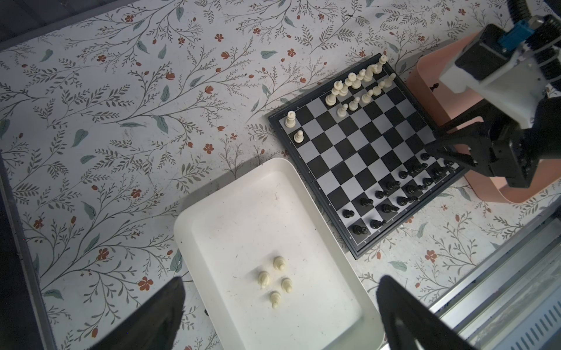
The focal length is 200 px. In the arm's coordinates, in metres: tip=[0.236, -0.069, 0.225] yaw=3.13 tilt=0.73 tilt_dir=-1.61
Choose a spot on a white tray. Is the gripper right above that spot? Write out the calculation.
White tray: at (260, 220)
Where the gripper would land: (275, 249)
Gap right in the image ≈ -0.023 m
Gap up in the image ≈ 0.041 m
Image right, in the arm's axes = (cos(yaw), sin(yaw)) = (cos(3.13), sin(3.13)) = (-1.000, 0.012)
Image up, in the arm's axes = (-sin(yaw), cos(yaw)) = (-0.012, -1.000)
Move = gap right · image right + gap up · image up = -0.023 · (-1.000, 0.012) + 0.041 · (-0.012, -1.000) = (0.023, -0.041) m
Target = tip + move = (0.236, -0.069) + (0.023, -0.041) = (0.259, -0.110) m
Length of the move = √(0.023² + (-0.041)²) = 0.047 m
Lined up (within 0.02 m)? 0.047 ≥ 0.02, so no
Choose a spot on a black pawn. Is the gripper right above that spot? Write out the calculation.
Black pawn: at (367, 202)
Where the gripper would land: (275, 249)
Gap right in the image ≈ 0.135 m
Gap up in the image ≈ 0.063 m
Image right, in the arm's axes = (cos(yaw), sin(yaw)) = (cos(3.13), sin(3.13)) = (-1.000, 0.012)
Image up, in the arm's axes = (-sin(yaw), cos(yaw)) = (-0.012, -1.000)
Move = gap right · image right + gap up · image up = 0.135 · (-1.000, 0.012) + 0.063 · (-0.012, -1.000) = (-0.136, -0.061) m
Target = tip + move = (0.236, -0.069) + (-0.136, -0.061) = (0.100, -0.130) m
Length of the move = √((-0.136)² + (-0.061)²) = 0.149 m
Lined up (within 0.02 m)? 0.149 ≥ 0.02, so no
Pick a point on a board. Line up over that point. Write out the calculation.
Board: at (353, 153)
Where the gripper would land: (275, 249)
Gap right in the image ≈ 0.128 m
Gap up in the image ≈ 0.138 m
Image right, in the arm's axes = (cos(yaw), sin(yaw)) = (cos(3.13), sin(3.13)) = (-1.000, 0.012)
Image up, in the arm's axes = (-sin(yaw), cos(yaw)) = (-0.012, -1.000)
Move = gap right · image right + gap up · image up = 0.128 · (-1.000, 0.012) + 0.138 · (-0.012, -1.000) = (-0.130, -0.136) m
Target = tip + move = (0.236, -0.069) + (-0.130, -0.136) = (0.106, -0.205) m
Length of the move = √((-0.130)² + (-0.136)²) = 0.188 m
Lined up already (within 0.02 m)? 0.188 ≥ 0.02, so no
